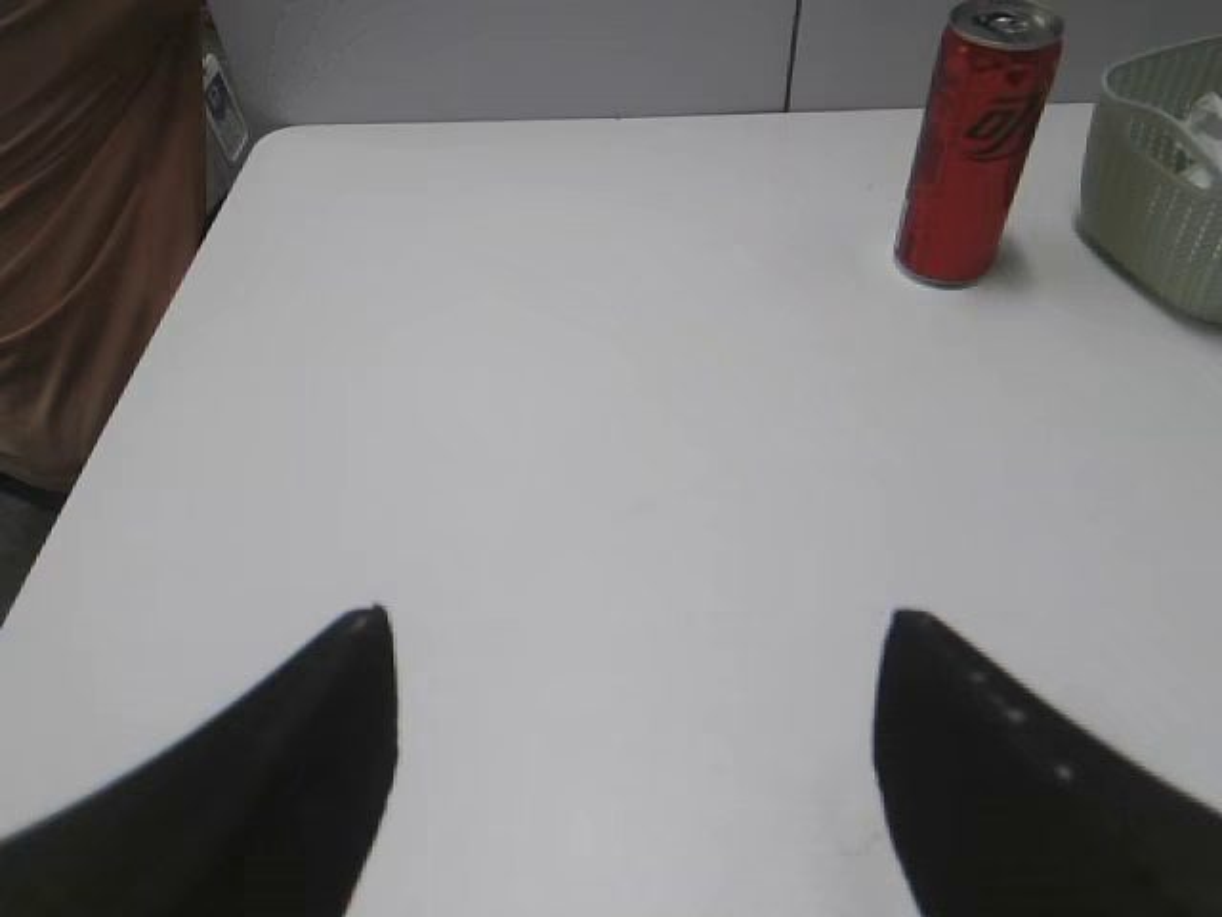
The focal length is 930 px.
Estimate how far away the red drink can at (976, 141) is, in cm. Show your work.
True size: about 5.2 cm
Edge pixels: (923, 128), (1027, 154)
Size in the image = sqrt((1027 - 923)^2 + (154 - 128)^2) = 107 px
Distance from the camera = focal length * true size / size in the image = 930 * 5.2 / 107 = 45.2 cm
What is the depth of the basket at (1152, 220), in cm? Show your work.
True size: about 13.4 cm
Edge pixels: (1151, 54), (1151, 289)
Size in the image = 289 - 54 = 235 px
Distance from the camera = focal length * true size / size in the image = 930 * 13.4 / 235 = 53.0 cm
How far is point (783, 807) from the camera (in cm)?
33.6
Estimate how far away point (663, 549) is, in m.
0.41
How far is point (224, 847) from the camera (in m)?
0.07
